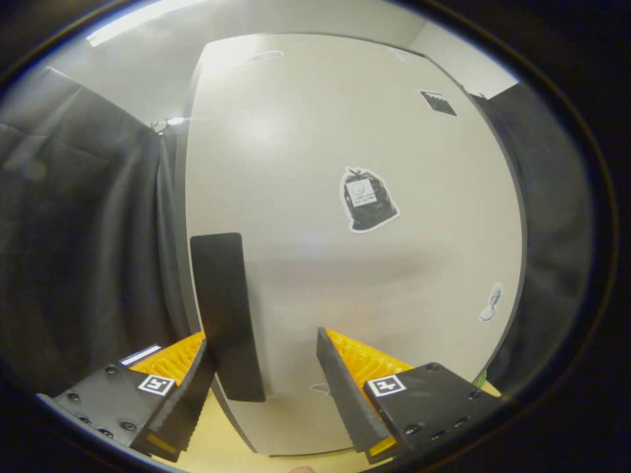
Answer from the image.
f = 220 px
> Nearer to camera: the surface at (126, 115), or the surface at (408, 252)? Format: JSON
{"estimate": "surface at (408, 252)"}
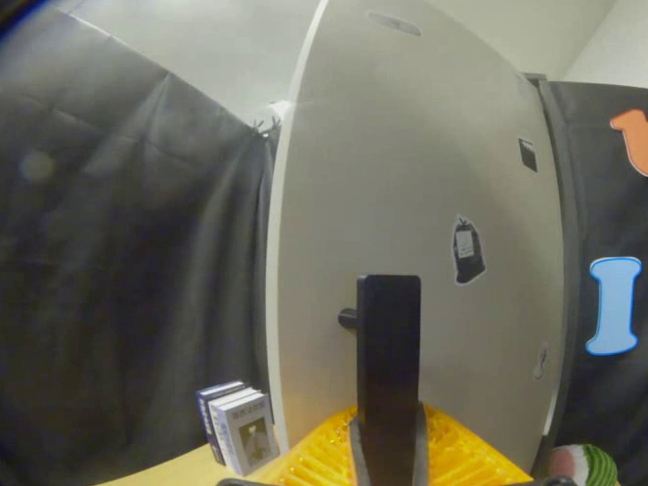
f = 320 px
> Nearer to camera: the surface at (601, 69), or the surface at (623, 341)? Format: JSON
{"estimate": "surface at (623, 341)"}
